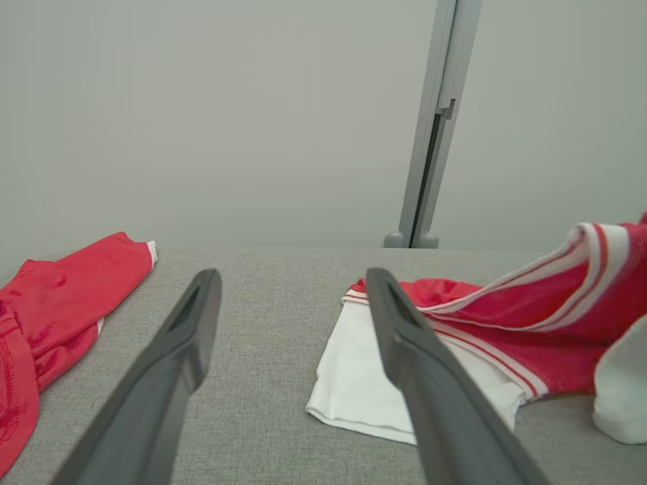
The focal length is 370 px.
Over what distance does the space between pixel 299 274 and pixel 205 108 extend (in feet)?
1.38

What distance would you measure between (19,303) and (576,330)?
1.316 feet

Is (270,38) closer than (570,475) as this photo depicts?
No

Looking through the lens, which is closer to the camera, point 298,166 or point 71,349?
point 71,349

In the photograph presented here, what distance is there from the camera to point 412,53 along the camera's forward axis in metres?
0.63

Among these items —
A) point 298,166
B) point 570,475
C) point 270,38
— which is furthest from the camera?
point 298,166

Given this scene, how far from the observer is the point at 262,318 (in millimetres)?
295

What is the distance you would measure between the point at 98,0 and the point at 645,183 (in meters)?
1.05

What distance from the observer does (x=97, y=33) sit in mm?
567

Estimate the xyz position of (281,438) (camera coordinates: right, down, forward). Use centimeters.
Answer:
(-2.3, 11.2, 20.2)

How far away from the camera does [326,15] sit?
0.59 m

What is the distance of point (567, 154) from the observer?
2.340ft

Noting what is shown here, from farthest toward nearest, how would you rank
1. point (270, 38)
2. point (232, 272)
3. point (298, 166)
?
point (298, 166) > point (270, 38) > point (232, 272)

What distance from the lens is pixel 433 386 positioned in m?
0.07

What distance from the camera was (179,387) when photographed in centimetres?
7.0

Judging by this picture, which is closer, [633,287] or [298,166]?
[633,287]

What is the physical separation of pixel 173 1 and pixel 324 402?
24.95 inches

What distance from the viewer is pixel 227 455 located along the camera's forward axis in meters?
0.19

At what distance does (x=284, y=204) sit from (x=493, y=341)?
0.52 m

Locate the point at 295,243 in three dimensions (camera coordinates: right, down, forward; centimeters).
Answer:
(-5.8, 0.3, 76.0)

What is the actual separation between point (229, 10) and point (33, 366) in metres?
0.58

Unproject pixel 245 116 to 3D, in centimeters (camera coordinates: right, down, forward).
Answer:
(-13.8, -22.4, 64.5)

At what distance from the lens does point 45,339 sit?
0.24 m
